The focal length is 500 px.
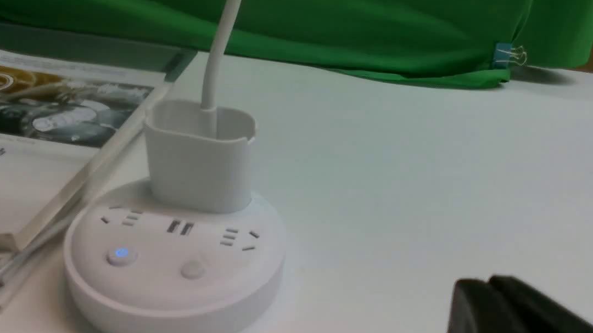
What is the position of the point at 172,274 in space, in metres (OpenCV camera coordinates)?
(-0.070, 0.061, 0.280)

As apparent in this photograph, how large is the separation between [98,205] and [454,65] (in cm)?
48.5

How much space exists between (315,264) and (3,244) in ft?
0.625

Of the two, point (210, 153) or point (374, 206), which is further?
point (374, 206)

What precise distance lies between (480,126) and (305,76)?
217 mm

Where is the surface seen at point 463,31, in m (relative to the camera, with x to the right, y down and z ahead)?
(0.207, -0.168, 0.624)

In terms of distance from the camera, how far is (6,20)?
26.31 inches

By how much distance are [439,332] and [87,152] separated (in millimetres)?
271

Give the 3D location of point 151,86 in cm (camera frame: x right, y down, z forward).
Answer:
(-13.6, -7.5, 47.4)

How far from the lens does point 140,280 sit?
0.275m

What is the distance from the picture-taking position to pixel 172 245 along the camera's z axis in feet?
0.984

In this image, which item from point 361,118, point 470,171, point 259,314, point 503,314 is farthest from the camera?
point 361,118

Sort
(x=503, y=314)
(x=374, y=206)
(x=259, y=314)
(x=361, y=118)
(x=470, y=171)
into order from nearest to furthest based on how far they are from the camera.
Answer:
(x=503, y=314) → (x=259, y=314) → (x=374, y=206) → (x=470, y=171) → (x=361, y=118)

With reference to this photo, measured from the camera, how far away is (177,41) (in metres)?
0.654

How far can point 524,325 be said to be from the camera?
87 millimetres

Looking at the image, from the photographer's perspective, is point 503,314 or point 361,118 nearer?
point 503,314

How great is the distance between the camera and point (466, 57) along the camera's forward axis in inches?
25.12

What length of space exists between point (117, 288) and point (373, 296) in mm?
158

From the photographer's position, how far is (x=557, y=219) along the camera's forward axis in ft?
1.374

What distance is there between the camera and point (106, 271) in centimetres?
27.8

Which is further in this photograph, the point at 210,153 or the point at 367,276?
the point at 367,276

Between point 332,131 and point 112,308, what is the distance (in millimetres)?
304

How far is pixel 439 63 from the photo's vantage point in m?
0.644
